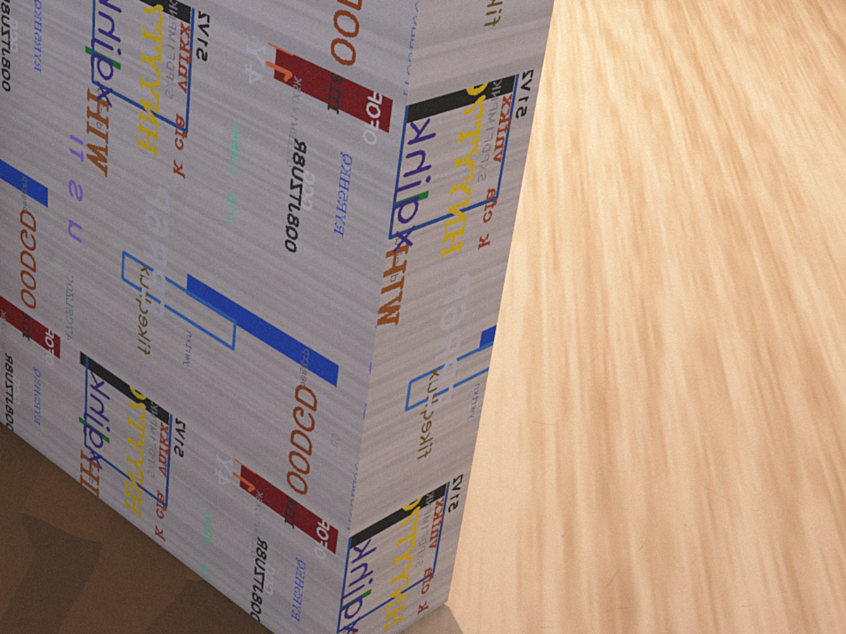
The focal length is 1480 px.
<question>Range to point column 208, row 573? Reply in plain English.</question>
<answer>It's about 19 inches away.</answer>
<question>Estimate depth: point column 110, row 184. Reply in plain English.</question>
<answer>It's roughly 18 inches from the lens.</answer>
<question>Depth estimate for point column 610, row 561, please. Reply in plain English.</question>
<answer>That's 21 inches.</answer>
